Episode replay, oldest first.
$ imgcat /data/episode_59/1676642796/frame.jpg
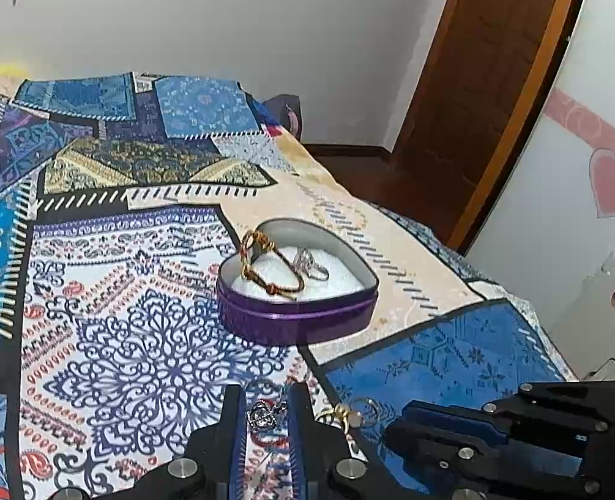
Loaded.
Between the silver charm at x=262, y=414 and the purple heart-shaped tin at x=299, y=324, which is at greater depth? The purple heart-shaped tin
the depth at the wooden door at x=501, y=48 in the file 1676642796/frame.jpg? Roughly 153.7 centimetres
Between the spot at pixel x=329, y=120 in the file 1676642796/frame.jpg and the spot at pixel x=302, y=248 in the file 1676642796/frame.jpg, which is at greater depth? The spot at pixel x=329, y=120 in the file 1676642796/frame.jpg
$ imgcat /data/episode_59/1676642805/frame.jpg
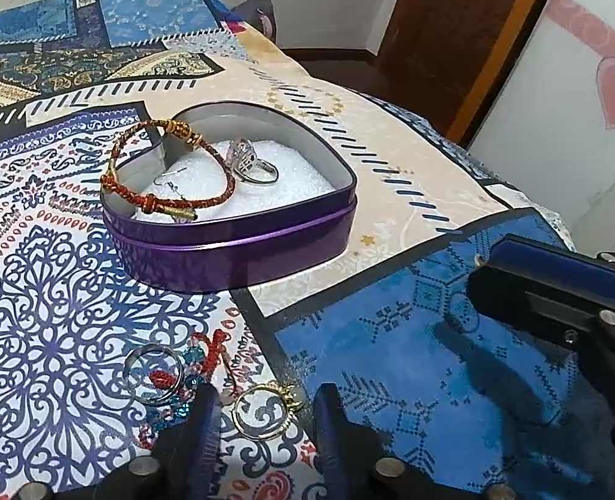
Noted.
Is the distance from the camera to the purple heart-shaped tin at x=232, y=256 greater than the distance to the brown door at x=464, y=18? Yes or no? No
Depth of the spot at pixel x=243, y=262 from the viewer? Roughly 13.8 centimetres
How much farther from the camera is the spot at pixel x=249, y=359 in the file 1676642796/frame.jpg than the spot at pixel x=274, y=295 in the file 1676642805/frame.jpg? 6.5 centimetres
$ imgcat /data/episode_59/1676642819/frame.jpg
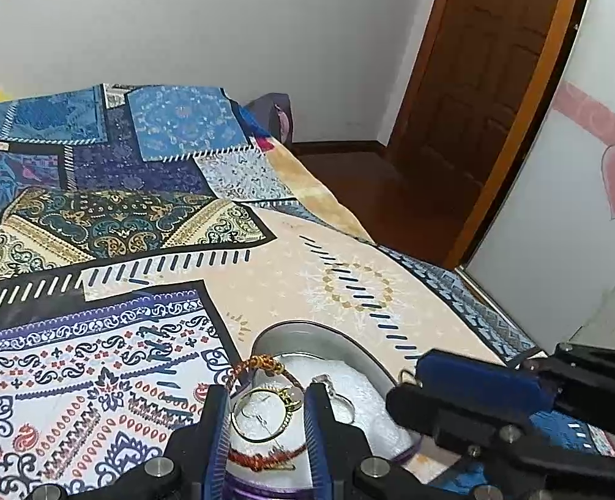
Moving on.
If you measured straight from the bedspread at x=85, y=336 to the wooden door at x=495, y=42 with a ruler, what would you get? Roughly 197.9 centimetres
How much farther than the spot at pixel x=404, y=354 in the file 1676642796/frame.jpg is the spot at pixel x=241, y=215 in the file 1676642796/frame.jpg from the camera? Roughly 11.2 centimetres
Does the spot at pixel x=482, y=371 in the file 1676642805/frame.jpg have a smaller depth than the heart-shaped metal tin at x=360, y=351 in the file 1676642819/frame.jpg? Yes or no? Yes
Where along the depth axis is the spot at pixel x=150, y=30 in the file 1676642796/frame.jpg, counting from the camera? Roughly 117.0 centimetres
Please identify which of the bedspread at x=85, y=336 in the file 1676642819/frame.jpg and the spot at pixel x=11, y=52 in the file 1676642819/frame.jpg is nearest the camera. The bedspread at x=85, y=336 in the file 1676642819/frame.jpg
